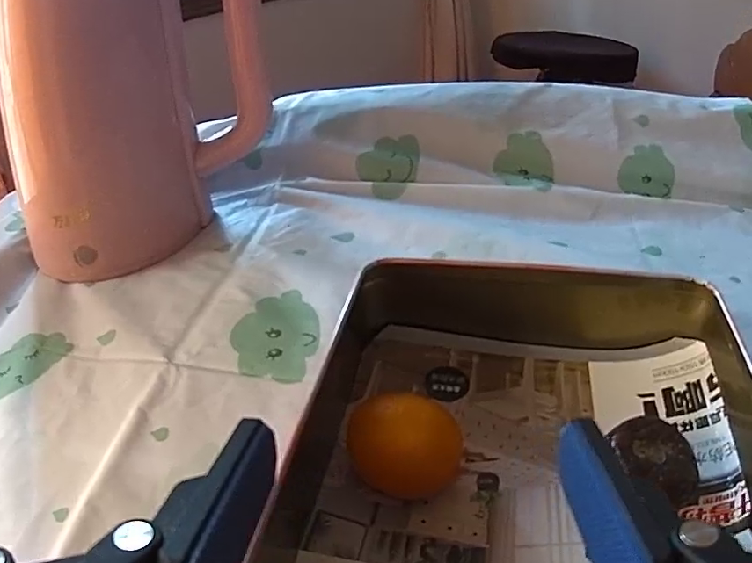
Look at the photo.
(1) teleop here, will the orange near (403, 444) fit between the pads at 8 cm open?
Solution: Yep.
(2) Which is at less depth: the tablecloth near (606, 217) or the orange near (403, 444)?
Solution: The orange.
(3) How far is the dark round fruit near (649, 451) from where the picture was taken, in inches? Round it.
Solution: Approximately 6 in.
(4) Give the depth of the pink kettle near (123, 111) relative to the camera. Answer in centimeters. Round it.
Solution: Approximately 27 cm.
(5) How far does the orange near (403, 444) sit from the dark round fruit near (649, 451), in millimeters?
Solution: Approximately 81 mm.
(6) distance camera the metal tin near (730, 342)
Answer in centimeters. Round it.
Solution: Approximately 18 cm.
